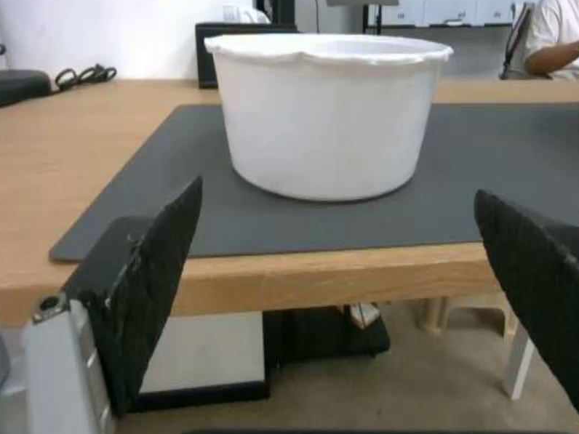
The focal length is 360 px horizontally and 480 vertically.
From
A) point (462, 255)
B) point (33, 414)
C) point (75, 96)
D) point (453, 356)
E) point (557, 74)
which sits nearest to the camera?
point (33, 414)

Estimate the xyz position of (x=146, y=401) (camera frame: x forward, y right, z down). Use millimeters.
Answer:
(1117, -437, 425)

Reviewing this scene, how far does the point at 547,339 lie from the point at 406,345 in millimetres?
1315

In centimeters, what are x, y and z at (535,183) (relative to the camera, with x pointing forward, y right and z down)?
(34.9, 25.5, -2.6)

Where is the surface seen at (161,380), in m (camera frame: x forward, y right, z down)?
(1.107, -0.390, 0.374)

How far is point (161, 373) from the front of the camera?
1100mm

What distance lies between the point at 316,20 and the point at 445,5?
105.5cm

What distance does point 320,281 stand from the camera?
0.258 metres

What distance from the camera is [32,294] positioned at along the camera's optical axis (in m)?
0.244

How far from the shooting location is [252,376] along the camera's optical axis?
112.2 centimetres

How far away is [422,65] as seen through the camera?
27.3 centimetres

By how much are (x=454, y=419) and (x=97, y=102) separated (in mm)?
1145

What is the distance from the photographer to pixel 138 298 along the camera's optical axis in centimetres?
9.3

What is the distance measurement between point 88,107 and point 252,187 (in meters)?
0.418

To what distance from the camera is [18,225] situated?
0.973ft

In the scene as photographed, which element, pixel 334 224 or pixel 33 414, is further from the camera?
pixel 334 224

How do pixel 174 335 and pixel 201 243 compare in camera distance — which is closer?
pixel 201 243

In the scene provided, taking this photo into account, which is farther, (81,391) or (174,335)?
(174,335)

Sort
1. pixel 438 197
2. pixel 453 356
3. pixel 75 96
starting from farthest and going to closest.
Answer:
pixel 453 356
pixel 75 96
pixel 438 197

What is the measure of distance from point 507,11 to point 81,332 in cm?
354.0

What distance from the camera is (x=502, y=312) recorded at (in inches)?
56.24

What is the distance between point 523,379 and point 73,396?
4.378ft

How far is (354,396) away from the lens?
3.760ft
